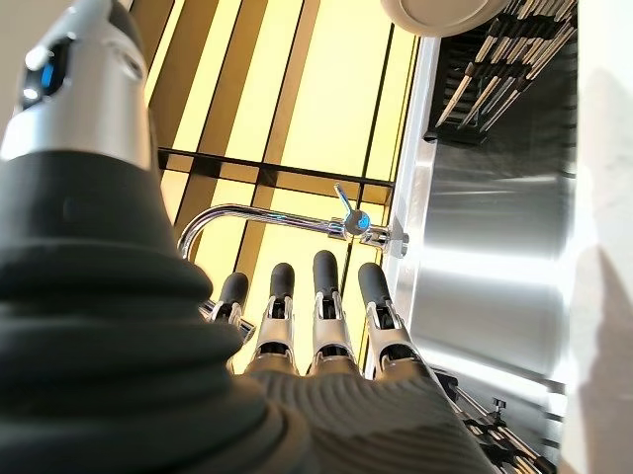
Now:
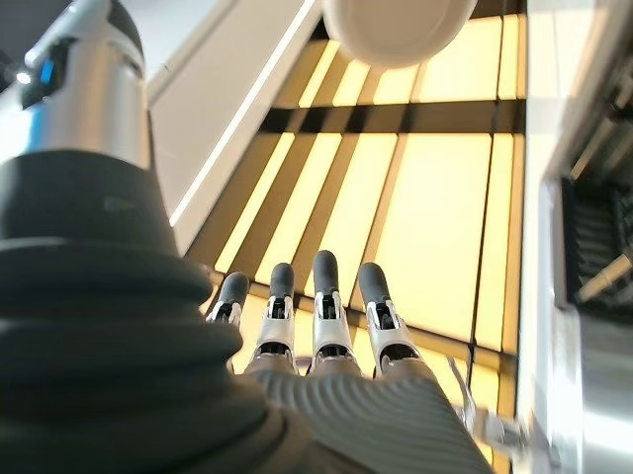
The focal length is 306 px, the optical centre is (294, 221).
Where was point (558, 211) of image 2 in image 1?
[438, 55]
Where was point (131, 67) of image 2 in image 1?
on the gripper
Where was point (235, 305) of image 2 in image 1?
on the gripper
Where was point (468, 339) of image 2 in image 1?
[361, 180]
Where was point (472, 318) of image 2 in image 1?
[364, 163]
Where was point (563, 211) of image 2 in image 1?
[441, 54]
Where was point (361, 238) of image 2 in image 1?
[277, 101]
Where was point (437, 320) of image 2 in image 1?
[339, 169]
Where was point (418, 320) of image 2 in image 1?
[324, 170]
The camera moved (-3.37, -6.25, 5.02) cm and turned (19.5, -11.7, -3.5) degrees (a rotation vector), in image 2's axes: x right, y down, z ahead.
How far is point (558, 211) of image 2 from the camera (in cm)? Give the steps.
Same point in image 1: (438, 55)
Lens distortion: too large to triangulate
Estimated depth ≈ 45.0 cm
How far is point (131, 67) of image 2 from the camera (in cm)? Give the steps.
Same point in image 1: it moves with the camera, so can't triangulate
Estimated depth ≈ 6.6 cm
